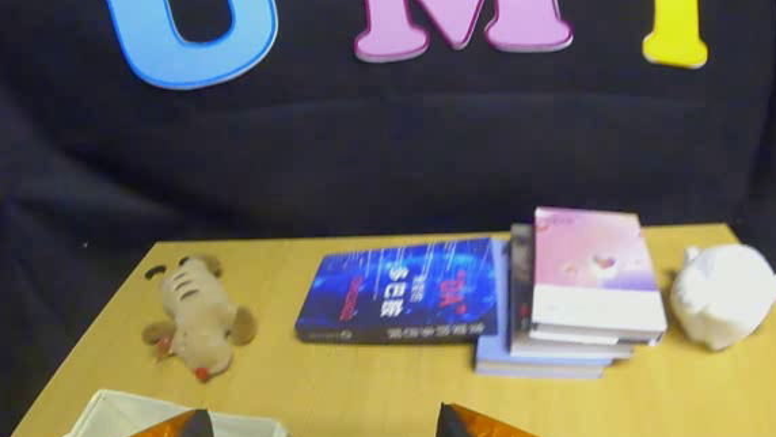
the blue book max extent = 263 millimetres.
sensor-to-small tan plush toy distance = 602 millimetres.
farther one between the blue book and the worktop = The blue book.
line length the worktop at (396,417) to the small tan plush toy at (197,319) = 313 millimetres.
